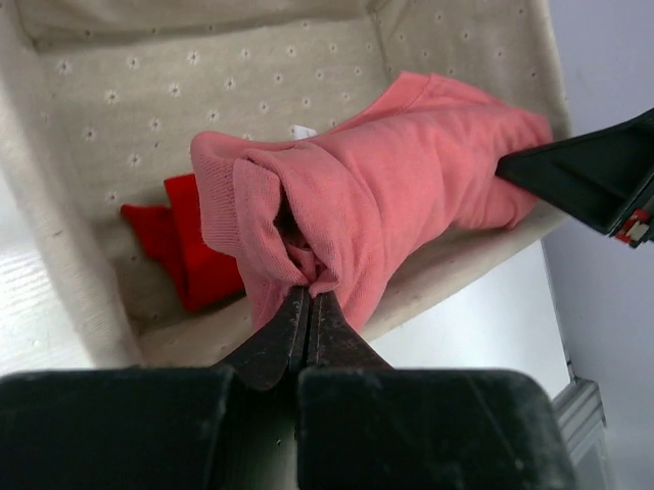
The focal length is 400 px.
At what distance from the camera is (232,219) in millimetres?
138

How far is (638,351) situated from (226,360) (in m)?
0.693

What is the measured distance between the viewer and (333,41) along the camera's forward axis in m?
0.391

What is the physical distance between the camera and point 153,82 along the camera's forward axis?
308 mm

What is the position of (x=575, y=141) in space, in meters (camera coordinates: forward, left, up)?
(0.237, -0.147, 0.066)

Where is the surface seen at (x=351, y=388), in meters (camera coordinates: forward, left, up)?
(0.034, -0.002, -0.012)

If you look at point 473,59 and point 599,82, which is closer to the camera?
point 473,59

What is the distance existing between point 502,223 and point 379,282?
0.159 meters

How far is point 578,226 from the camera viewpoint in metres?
0.578

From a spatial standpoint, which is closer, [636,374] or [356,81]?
[356,81]

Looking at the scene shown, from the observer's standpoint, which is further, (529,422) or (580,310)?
(580,310)

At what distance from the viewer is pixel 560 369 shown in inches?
24.54

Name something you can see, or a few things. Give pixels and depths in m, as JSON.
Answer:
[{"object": "darker red folded cloth", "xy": [189, 250], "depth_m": 0.284}, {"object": "roll", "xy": [399, 194], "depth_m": 0.174}]

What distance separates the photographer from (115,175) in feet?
0.966

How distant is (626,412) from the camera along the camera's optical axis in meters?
0.627

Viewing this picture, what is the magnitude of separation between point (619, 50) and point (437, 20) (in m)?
0.273

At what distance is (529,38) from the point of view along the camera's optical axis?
1.012ft

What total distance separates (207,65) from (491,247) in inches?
10.44
